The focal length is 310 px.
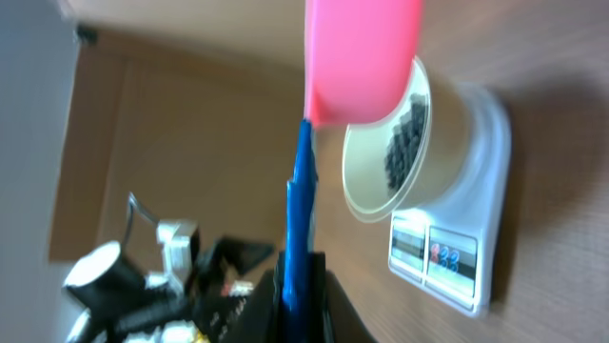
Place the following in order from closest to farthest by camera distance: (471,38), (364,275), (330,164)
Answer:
(471,38) → (364,275) → (330,164)

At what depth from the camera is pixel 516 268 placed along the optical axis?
262mm

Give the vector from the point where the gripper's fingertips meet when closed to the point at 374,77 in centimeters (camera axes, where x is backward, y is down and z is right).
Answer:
(-1.7, -6.9, 2.7)

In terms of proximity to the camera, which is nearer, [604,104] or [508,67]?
[604,104]

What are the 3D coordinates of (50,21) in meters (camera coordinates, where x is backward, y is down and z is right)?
(-1.140, -0.557, -0.933)

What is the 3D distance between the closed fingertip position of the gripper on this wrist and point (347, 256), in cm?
50.5

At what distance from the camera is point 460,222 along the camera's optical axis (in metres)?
0.300

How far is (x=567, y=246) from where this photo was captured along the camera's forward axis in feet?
0.746

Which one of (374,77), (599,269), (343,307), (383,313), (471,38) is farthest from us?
(383,313)

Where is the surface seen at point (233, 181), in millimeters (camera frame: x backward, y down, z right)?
(-1047, 36, -229)

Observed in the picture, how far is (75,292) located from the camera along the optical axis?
34.9 cm

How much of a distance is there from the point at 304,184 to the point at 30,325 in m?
1.673

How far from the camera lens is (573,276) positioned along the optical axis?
221 millimetres

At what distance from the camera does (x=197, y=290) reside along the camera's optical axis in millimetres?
366

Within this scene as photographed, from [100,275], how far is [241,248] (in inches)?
6.54

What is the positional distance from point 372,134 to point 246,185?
717 millimetres

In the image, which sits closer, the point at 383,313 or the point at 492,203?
the point at 492,203

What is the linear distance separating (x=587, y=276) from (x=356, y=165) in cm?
24.0

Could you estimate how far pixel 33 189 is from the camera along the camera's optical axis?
3.870 ft

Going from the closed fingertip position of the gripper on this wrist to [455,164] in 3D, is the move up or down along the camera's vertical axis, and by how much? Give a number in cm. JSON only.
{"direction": "up", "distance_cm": 4.1}

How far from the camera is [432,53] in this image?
1.399 ft

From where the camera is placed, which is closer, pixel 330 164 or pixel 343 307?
pixel 343 307

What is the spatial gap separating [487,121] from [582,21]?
9.8cm

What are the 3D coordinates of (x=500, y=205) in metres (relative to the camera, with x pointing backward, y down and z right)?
(-0.273, 0.031, 0.177)

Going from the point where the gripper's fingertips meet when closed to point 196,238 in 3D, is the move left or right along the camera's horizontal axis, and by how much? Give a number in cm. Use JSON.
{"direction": "left", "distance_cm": 12.7}

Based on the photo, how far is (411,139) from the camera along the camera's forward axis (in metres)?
0.336

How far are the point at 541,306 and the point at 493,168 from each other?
0.377 ft
